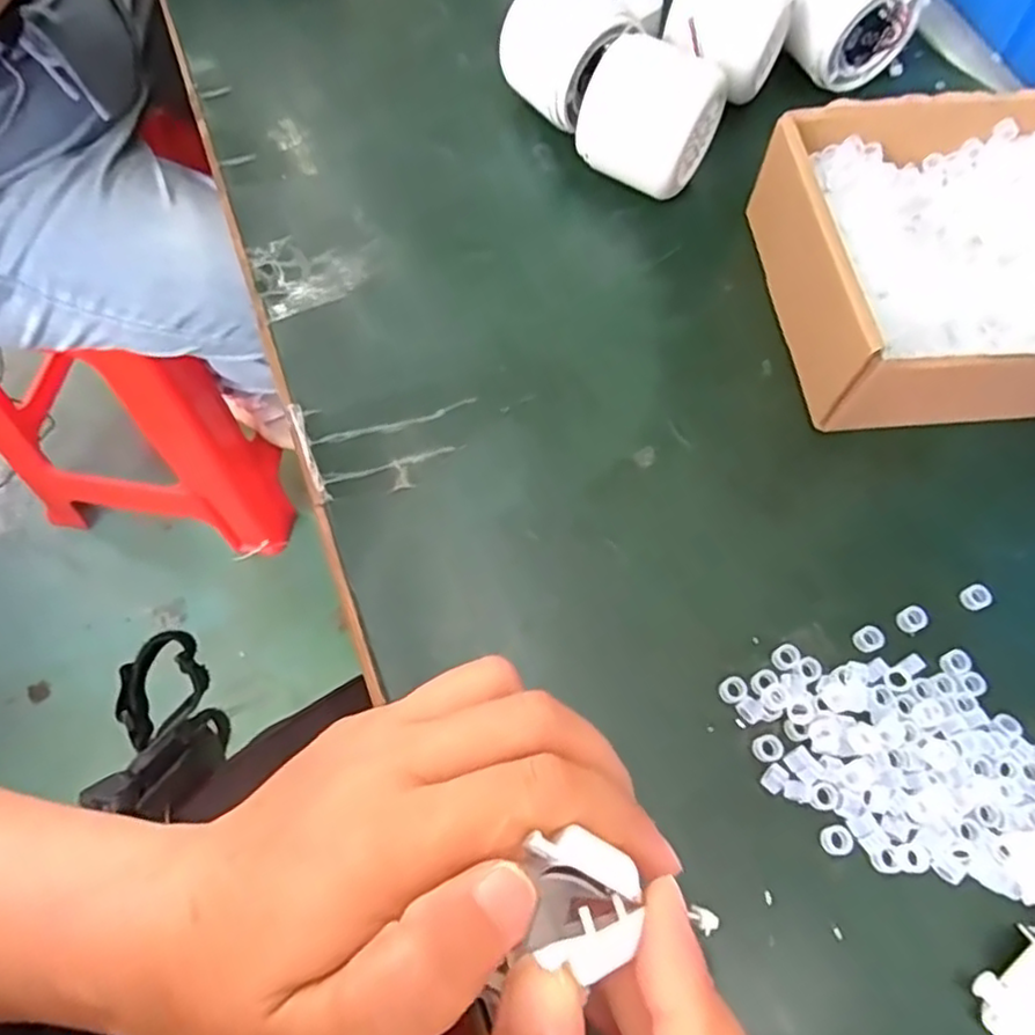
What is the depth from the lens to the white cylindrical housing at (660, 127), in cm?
35.4
